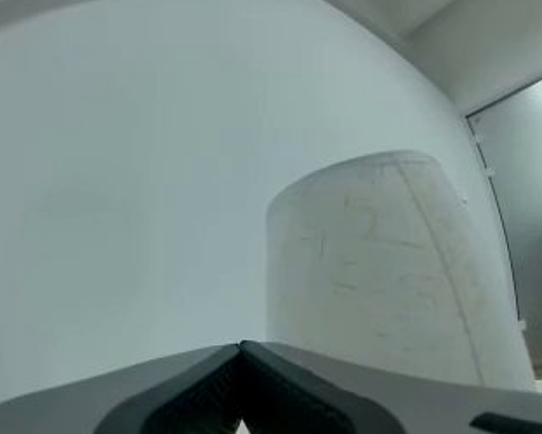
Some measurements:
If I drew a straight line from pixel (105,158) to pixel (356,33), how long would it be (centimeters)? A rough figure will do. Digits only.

153

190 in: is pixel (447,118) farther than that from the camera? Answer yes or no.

no

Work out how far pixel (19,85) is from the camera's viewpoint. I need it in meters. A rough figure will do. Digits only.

0.35

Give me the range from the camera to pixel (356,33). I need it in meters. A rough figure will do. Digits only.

1.31

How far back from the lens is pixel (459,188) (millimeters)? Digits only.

1548

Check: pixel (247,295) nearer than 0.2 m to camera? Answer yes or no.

no

